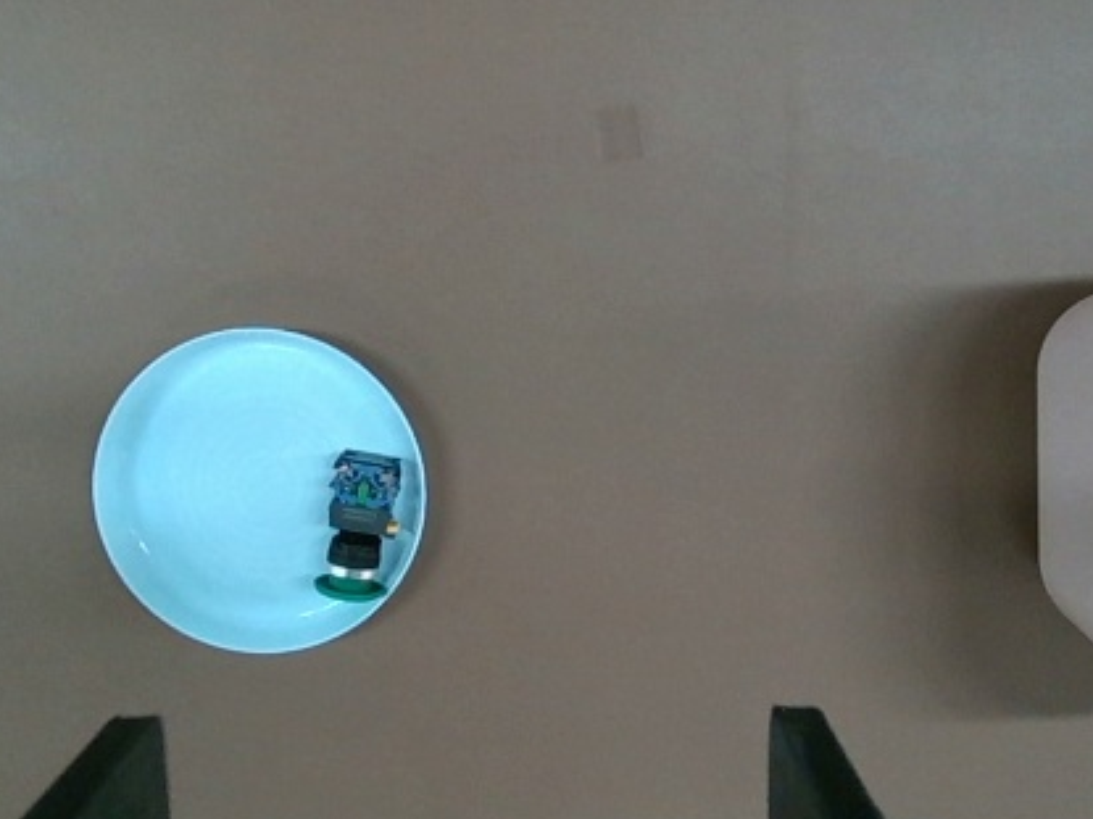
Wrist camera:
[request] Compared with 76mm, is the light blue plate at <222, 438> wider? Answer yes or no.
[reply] Yes.
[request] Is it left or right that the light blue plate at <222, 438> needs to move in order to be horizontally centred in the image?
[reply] Right.
